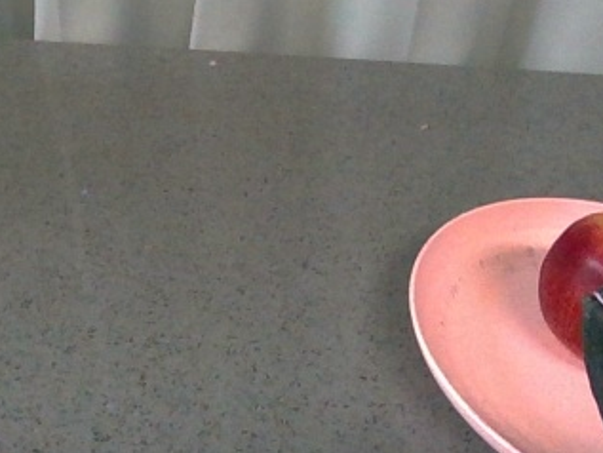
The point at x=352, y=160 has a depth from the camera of 58.0 cm.
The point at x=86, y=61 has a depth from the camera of 68.8 cm.
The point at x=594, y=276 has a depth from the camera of 40.0 cm.
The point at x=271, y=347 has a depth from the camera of 42.1 cm.
